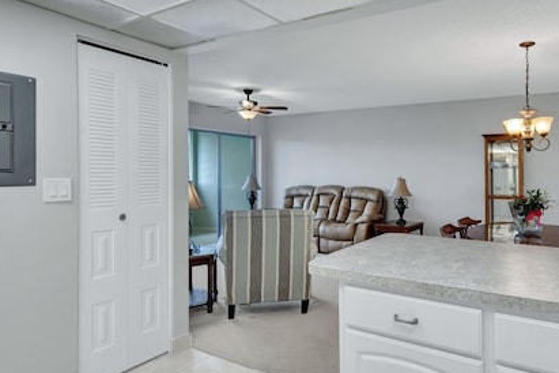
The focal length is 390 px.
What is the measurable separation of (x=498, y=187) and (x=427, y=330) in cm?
473

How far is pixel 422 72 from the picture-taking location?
3934mm

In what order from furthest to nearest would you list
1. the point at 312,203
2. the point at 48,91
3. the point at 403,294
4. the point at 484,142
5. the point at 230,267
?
the point at 312,203 > the point at 484,142 > the point at 230,267 > the point at 48,91 > the point at 403,294

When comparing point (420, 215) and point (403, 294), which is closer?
point (403, 294)

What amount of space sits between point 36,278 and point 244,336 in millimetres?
1478

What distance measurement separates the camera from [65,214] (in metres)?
2.42

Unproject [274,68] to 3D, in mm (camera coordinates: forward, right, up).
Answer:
(4022, -29, 1205)

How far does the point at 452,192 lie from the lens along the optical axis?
555 centimetres

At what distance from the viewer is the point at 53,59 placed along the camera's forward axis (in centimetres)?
236

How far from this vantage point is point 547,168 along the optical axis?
4735 millimetres

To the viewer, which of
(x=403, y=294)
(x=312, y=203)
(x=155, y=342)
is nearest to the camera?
(x=403, y=294)

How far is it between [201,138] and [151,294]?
14.3 feet

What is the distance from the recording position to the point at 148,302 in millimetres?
2809

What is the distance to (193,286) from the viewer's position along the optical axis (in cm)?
472

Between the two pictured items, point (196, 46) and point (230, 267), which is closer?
point (196, 46)

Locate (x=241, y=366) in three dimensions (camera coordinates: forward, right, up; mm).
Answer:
(2650, -228, -1181)

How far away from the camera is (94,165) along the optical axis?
253 cm

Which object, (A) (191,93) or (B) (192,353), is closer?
(B) (192,353)

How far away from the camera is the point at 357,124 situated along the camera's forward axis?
21.5ft

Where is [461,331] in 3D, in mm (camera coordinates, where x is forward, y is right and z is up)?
(1182, 587, -466)

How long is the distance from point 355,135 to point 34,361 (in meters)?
5.31

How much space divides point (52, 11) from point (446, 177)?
16.6 feet

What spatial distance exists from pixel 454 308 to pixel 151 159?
87.1 inches
